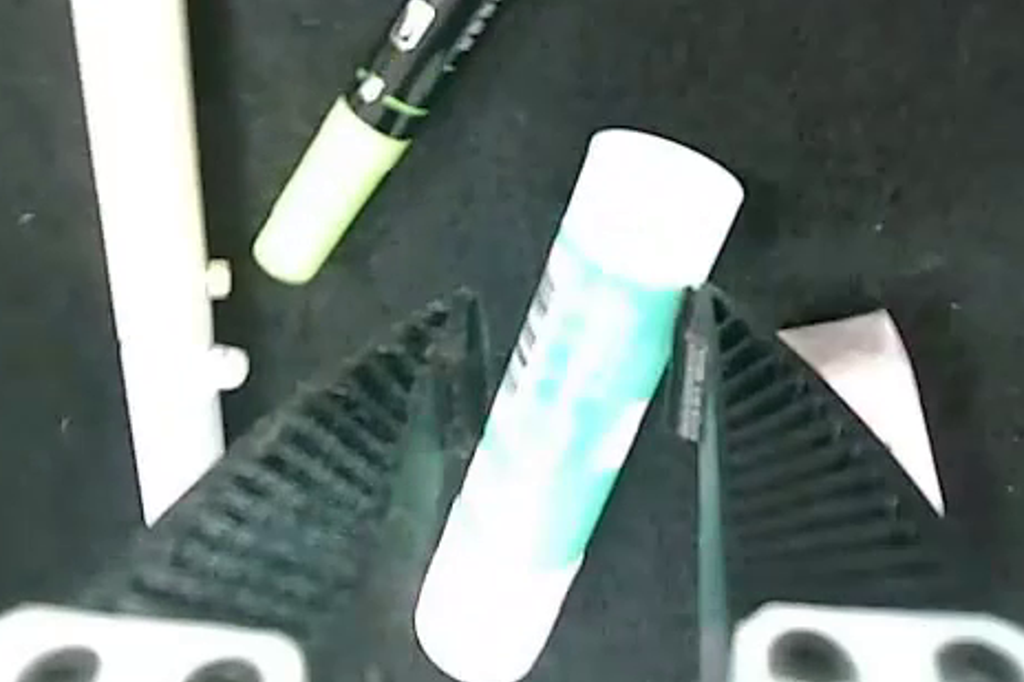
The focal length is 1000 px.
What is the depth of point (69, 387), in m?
0.155
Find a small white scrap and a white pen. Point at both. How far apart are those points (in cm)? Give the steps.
Small white scrap: at (866, 376), depth ≈ 13.8 cm
White pen: at (137, 135), depth ≈ 12.9 cm
Difference in the image plane ≈ 10.2 cm
Depth difference = 13.8 - 12.9 = 0.9 cm
Straight-line distance = √(difference in the image plane² + depth difference²) = √(10.2² + 0.9²) = 10.2 cm
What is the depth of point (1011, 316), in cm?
14.1
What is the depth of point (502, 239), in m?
0.141
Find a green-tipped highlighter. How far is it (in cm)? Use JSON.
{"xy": [457, 5], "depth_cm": 12.4}
